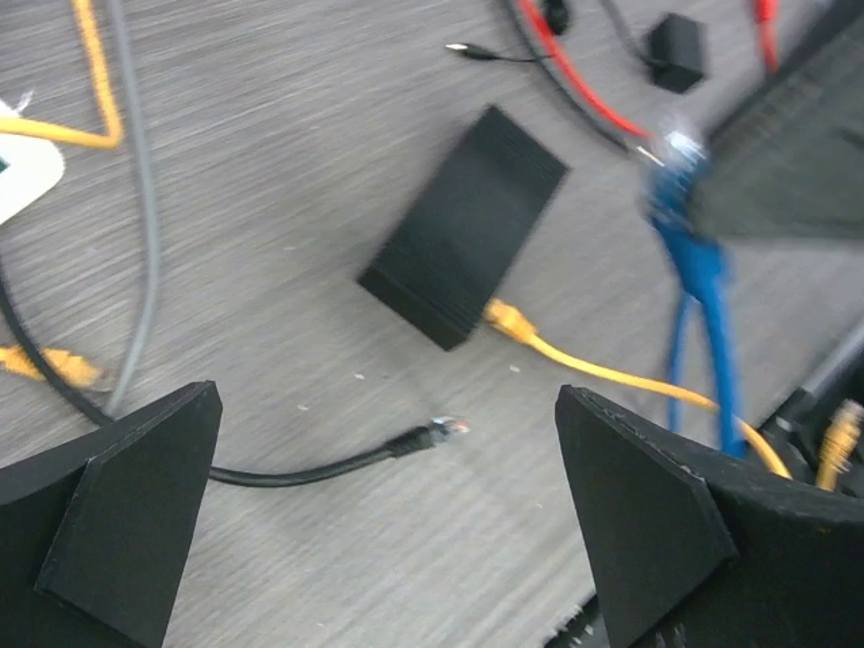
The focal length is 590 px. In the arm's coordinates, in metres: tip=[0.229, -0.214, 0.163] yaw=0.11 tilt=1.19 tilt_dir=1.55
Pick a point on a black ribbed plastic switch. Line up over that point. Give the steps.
Black ribbed plastic switch: pixel (434, 273)
Where the gripper would land: (287, 448)
Error right in the image ≈ 0.067 m
Error up in the image ≈ 0.091 m
Image right, in the arm's axes = (cos(yaw), sin(yaw)) = (cos(0.11), sin(0.11)) = (0.994, 0.110)
Image up, in the arm's axes = (-sin(yaw), cos(yaw)) = (-0.110, 0.994)
Move = error right × image right + error up × image up = 0.067 × (0.994, 0.110) + 0.091 × (-0.110, 0.994) = (0.057, 0.098) m
New position = tip + move = (0.229, -0.214) + (0.057, 0.098) = (0.286, -0.116) m
Length of the move = √(0.057² + 0.098²) = 0.113 m
Lined up already (within 0.02 m)? 0.113 ≥ 0.02, so no
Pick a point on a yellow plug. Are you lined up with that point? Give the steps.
Yellow plug: pixel (840, 439)
Where the gripper would land: (287, 448)
Error right in the image ≈ 0.382 m
Error up in the image ≈ 0.017 m
Image right, in the arm's axes = (cos(yaw), sin(yaw)) = (cos(0.11), sin(0.11)) = (0.994, 0.110)
Image up, in the arm's axes = (-sin(yaw), cos(yaw)) = (-0.110, 0.994)
Move = error right × image right + error up × image up = 0.382 × (0.994, 0.110) + 0.017 × (-0.110, 0.994) = (0.378, 0.059) m
New position = tip + move = (0.229, -0.214) + (0.378, 0.059) = (0.607, -0.155) m
Length of the move = √(0.378² + 0.059²) = 0.383 m
Lined up (within 0.02 m)? 0.383 ≥ 0.02, so no
